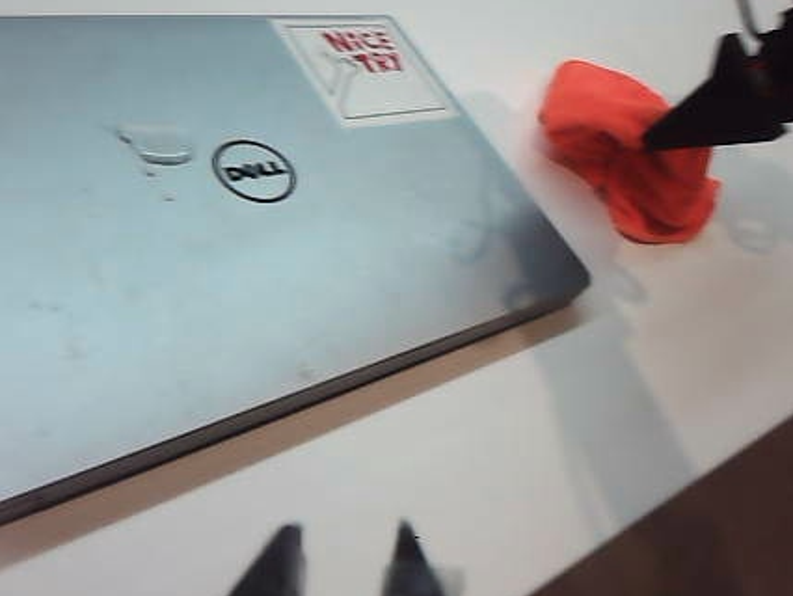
Give the distance from the end effector fingertips to the white red-printed sticker @ (367, 73). Give it in mm. Reply in plain English. Distance from the fingertips to the white red-printed sticker @ (367, 73): 429 millimeters.
How far does the hand need to go straight ahead to be even with the laptop @ (144, 235)? Give it in mm. Answer in a sentence. Counting only the direction the gripper points, the laptop @ (144, 235) is ahead of the jaw tips by 240 millimeters.
distance left right from fingers to the laptop @ (144, 235)? Give it in mm. Answer in a sentence. The side offset from the fingertips to the laptop @ (144, 235) works out to 113 millimeters to the left.
Would a 380 millimeters advance of the TCP along its approach vector fall short of the dark oval Dell logo @ (252, 170)? (Y/N) N
